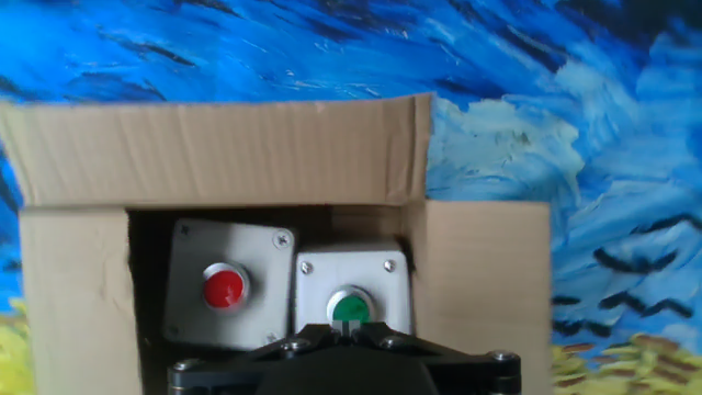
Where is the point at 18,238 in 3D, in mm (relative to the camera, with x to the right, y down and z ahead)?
(-266, 36, 394)

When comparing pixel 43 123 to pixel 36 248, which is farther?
pixel 36 248

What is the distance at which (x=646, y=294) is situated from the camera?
38.7cm

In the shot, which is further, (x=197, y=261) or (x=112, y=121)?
(x=197, y=261)

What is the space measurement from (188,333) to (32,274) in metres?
0.090

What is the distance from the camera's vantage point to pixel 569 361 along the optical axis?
38.7 centimetres

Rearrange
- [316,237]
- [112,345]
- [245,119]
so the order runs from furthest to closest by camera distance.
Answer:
[316,237]
[112,345]
[245,119]

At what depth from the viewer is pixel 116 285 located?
251 millimetres

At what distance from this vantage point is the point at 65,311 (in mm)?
251

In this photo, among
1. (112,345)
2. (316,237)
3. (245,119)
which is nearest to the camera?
(245,119)

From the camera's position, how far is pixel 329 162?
238 mm

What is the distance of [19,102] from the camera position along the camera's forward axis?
1.304 ft

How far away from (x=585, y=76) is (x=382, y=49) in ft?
0.527

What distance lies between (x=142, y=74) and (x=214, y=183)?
204 millimetres

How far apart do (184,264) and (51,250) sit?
0.072 meters

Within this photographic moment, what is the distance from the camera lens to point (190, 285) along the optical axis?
30.2cm

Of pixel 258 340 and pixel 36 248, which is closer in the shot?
pixel 36 248

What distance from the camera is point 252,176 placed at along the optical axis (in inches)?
9.51

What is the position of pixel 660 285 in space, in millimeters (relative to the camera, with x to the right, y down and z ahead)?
(238, 72, 387)

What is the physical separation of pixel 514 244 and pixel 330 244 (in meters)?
0.142

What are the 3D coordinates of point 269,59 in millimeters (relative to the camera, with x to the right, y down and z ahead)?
(-68, -106, 395)

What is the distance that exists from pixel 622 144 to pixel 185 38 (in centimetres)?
35.4

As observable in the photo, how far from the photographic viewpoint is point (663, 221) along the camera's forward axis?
0.380m
